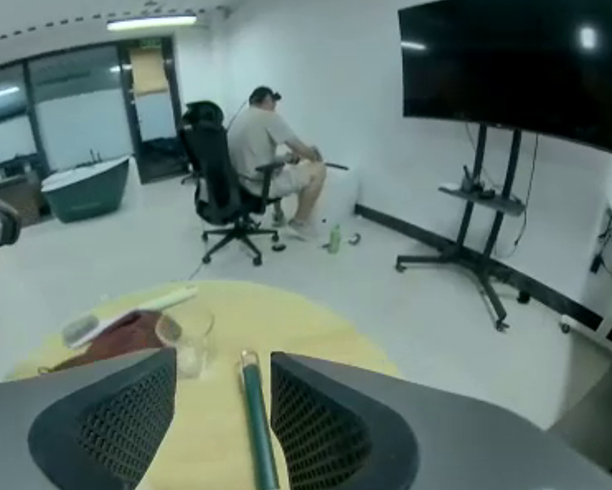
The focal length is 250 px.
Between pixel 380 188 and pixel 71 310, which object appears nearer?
pixel 71 310

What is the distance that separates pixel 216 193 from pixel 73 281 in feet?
6.42

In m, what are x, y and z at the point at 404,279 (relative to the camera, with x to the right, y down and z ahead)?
(0.975, 0.336, 2.524)

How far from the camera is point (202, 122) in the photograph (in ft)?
6.05

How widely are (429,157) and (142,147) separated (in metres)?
6.63

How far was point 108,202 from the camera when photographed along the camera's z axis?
3665 millimetres

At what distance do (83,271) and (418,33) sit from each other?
14.563 feet

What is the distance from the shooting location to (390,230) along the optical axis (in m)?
3.48

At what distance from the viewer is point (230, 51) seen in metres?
5.05

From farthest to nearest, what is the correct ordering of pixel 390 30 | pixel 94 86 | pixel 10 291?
pixel 94 86, pixel 390 30, pixel 10 291

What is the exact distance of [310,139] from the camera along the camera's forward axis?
426.0 cm

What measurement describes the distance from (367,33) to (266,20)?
2.43 m

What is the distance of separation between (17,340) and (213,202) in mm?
2273

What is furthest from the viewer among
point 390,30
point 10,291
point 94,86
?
point 94,86

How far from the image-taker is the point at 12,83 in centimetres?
244.6

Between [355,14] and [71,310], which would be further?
[355,14]

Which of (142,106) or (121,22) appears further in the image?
(142,106)

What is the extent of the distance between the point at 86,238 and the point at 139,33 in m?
5.78

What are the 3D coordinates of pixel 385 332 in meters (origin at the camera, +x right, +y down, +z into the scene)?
(0.617, 0.652, 1.924)

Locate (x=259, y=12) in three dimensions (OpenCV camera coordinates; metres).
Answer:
(-0.569, -4.791, 3.950)

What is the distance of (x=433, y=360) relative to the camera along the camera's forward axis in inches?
67.71

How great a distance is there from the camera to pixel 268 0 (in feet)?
12.18

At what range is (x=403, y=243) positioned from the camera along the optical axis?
3171mm
